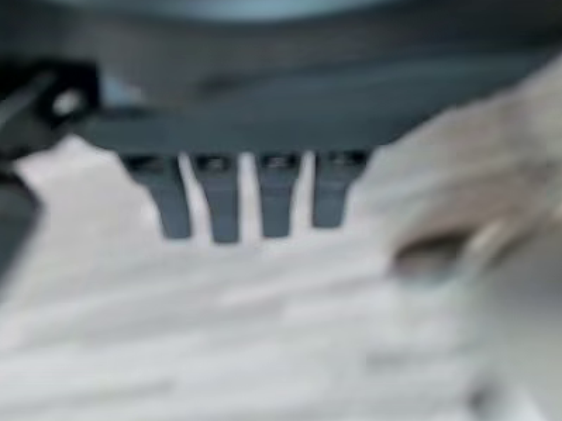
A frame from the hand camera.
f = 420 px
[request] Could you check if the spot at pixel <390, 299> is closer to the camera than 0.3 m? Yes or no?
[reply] No.
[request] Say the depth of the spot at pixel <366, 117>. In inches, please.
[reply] Around 3.2 in.
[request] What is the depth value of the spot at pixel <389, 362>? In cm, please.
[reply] Around 62.3 cm.
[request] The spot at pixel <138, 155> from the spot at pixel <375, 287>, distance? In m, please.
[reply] Around 0.553 m.
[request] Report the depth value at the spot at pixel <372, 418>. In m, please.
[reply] Around 0.634 m.
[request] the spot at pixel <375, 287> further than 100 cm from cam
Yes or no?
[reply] No.
